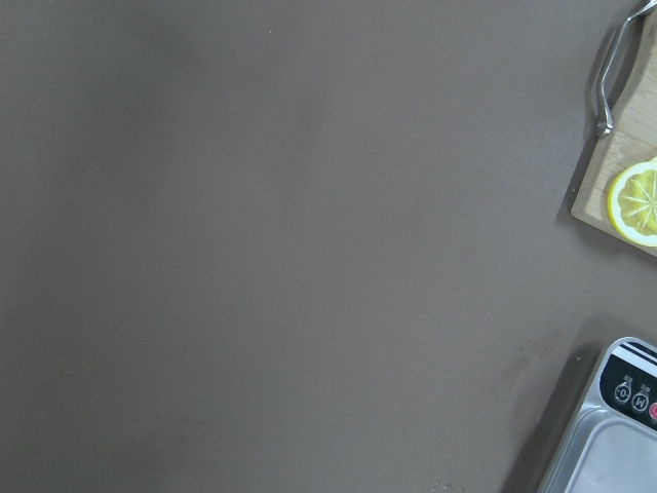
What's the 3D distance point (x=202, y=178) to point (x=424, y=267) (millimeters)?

161 mm

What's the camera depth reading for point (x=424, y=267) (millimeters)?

330 mm

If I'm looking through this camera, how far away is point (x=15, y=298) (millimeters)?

298 mm

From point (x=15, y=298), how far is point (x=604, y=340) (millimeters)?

400 mm

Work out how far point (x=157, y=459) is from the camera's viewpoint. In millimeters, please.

307 mm

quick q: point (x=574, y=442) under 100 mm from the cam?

no

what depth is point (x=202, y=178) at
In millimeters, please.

313 mm

